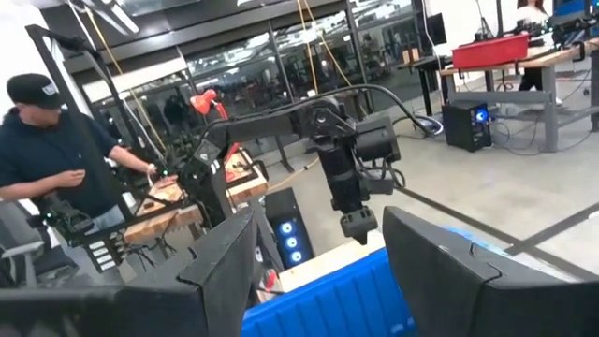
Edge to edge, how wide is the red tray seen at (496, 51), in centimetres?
It measures about 22.8 centimetres.
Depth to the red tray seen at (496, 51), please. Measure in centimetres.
Maybe 282.7 centimetres.
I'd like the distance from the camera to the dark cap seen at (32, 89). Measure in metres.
Its depth is about 1.417 metres.
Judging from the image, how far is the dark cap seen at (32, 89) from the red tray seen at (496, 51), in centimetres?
Best guess: 348.4 centimetres.
